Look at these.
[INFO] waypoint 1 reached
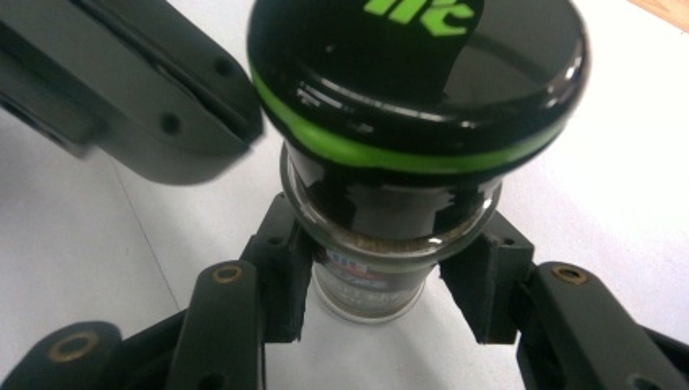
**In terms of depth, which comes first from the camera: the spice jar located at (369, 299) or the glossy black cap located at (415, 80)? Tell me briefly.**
Looks like the glossy black cap.

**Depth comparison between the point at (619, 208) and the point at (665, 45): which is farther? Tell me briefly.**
the point at (665, 45)

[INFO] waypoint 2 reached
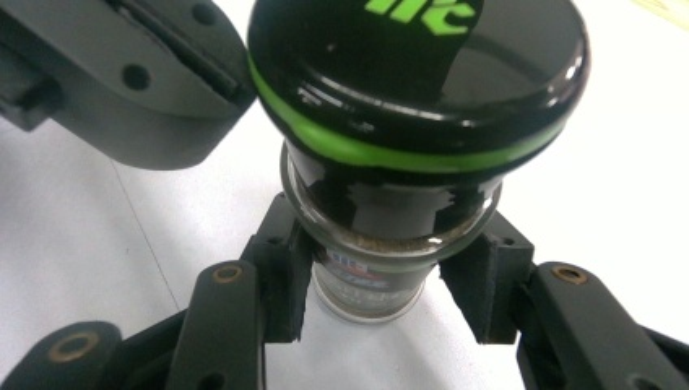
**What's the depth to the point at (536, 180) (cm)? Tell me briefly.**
Somewhere near 16 cm.

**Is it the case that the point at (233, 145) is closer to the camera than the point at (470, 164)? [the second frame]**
no

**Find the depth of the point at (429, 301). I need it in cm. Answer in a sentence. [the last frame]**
It's roughly 13 cm from the lens.

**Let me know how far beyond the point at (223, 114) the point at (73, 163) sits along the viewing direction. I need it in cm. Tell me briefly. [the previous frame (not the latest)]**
by 10 cm

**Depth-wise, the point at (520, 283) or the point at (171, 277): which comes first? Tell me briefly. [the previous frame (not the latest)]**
Looks like the point at (520, 283).

